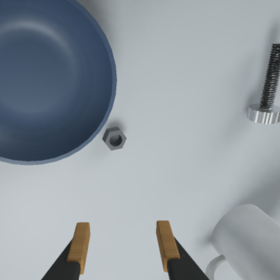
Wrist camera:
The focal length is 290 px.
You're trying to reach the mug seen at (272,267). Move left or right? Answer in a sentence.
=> For alignment with the mug seen at (272,267), the direction of travel is right.
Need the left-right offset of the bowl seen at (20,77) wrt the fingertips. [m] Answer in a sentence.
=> Laterally, the bowl seen at (20,77) lies away from the gripper tips by 0.066m left.
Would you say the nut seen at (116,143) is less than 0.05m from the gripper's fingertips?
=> no
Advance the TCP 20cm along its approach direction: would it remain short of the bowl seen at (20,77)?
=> no
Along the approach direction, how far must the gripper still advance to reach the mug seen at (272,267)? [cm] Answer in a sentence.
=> The gripper's remaining advance to be level with the mug seen at (272,267) is 10.2cm.
